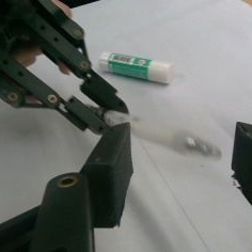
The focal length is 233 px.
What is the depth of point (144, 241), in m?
0.178
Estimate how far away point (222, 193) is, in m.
0.198
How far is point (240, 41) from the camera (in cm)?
34.0
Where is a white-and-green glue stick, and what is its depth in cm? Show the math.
Pixel: (136, 66)
Opposite edges: (133, 77), (137, 57)
Span in the image = √((137 − 133)² + (77 − 57)²) = 20 px
Real span ≈ 2.5 cm
Depth = focal length × real span / span in the image = 233 × 2.5 / 20 = 29.1 cm
